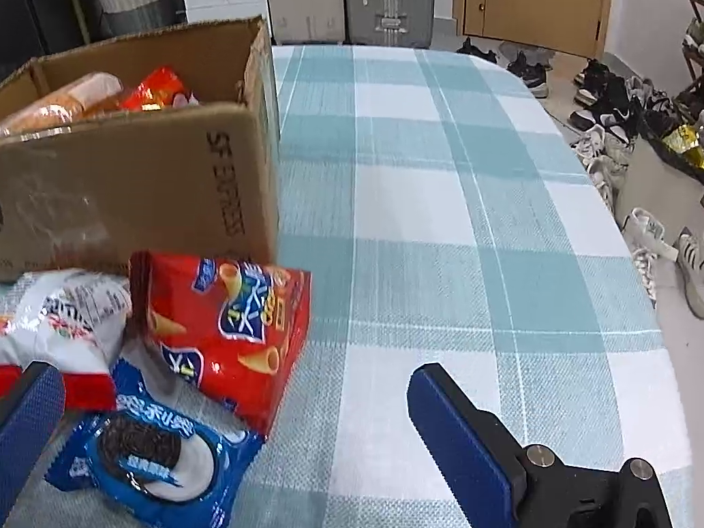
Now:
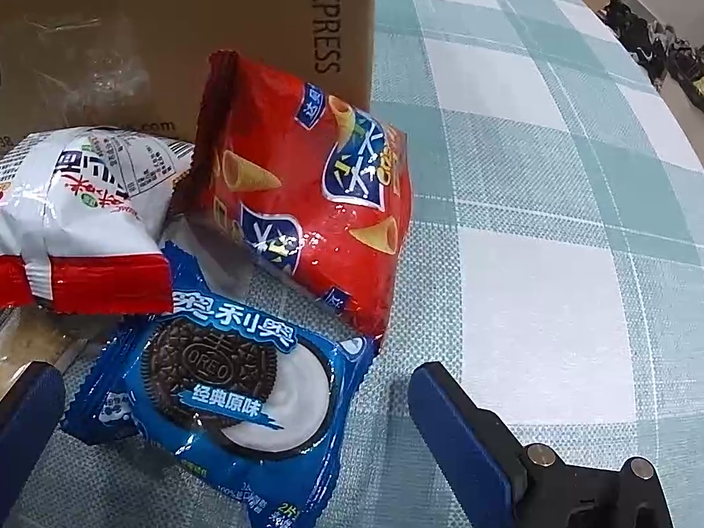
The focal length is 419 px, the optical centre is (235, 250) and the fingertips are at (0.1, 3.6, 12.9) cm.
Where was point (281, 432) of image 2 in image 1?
[180, 488]
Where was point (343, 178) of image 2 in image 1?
[235, 321]
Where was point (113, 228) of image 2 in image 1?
[79, 354]
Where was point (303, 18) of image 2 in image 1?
[212, 199]
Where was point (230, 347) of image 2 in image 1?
[152, 433]
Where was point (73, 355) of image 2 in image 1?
[55, 432]
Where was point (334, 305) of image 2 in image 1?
[228, 408]
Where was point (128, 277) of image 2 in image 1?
[87, 386]
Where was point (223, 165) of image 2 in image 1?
[149, 317]
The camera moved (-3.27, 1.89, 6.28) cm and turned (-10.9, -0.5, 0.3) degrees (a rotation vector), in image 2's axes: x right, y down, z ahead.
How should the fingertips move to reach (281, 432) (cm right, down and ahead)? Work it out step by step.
Same point in image 1: (180, 488)
Lens distortion: too large to triangulate
Depth ~ 10.5 cm
Right of the camera ~ 1.2 cm
Down from the camera ~ 4.9 cm
Offset = (right, down, depth) - fingertips = (1.2, 4.9, 10.5) - (0.1, 3.6, 12.9) = (1.1, 1.3, -2.4) cm
If I closed now, would that point be between the fingertips? maybe
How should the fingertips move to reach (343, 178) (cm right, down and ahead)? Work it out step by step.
Same point in image 1: (235, 321)
Lens distortion: small
Corrected for the turn = (235, 321) rotated by (10.9, 0.5, -0.3) degrees = (239, 241)
Parallax in x = 239 - 343 = -104 px
Pixels from centre = 239 - 235 = 4 px
Depth = (focal length * move right - pixels from centre * move ahead) / parallax = (419 * (-3.27) - 4 * 6.28) / (-104) = (-1370.13 - 25.12) / (-104) = -1395.25 / (-104) = 13.4 cm
Right of the camera = (x - centre x) * depth / focal length = (343 - 235) * 13.4 / 419 = 3.5 cm
Down from the camera = (y - centre y) * depth / focal length = (178 - 250) * 13.4 / 419 = -2.3 cm
Offset = (right, down, depth) - fingertips = (3.5, -2.3, 13.4) - (0.1, 3.6, 12.9) = (3.4, -5.9, 0.5) cm
If I closed now, would that point be between the fingertips? no
